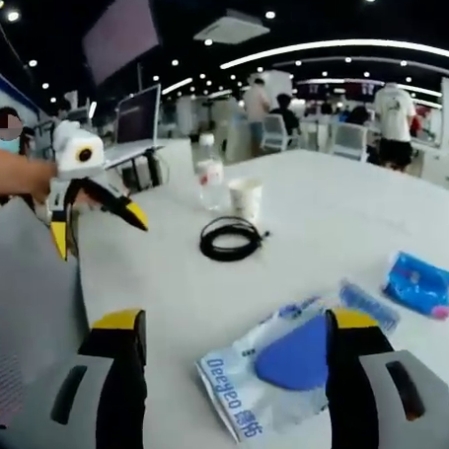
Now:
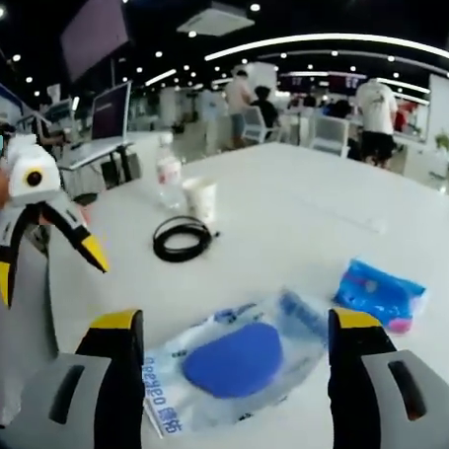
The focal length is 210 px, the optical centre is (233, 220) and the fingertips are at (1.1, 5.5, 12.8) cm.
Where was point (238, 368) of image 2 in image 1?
[308, 363]
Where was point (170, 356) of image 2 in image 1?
[240, 356]
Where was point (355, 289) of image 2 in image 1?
[402, 280]
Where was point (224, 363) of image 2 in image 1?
[295, 359]
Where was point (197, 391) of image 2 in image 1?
[272, 389]
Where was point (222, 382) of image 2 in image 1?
[295, 378]
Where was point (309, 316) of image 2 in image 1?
[371, 304]
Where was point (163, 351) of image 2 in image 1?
[231, 351]
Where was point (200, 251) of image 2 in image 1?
[252, 250]
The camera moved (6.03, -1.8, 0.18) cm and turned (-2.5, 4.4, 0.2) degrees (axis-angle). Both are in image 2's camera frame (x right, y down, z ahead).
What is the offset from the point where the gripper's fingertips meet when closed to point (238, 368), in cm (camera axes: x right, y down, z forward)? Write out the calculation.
Match in image 1: (308, 363)
Lens distortion: too large to triangulate
Depth ≈ 16.9 cm
Right of the camera ≈ 0.5 cm
Down from the camera ≈ 14.5 cm
Offset = (right, down, depth) - fingertips = (0.5, 14.5, 16.9) - (1.1, 5.5, 12.8) = (-0.6, 9.0, 4.1) cm
Between the fingers? no
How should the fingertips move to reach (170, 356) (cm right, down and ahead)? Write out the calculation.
Match in image 1: (240, 356)
Lens distortion: too large to triangulate
Depth ≈ 18.3 cm
Right of the camera ≈ -6.8 cm
Down from the camera ≈ 14.6 cm
Offset = (right, down, depth) - fingertips = (-6.8, 14.6, 18.3) - (1.1, 5.5, 12.8) = (-7.9, 9.1, 5.5) cm
Between the fingers? no
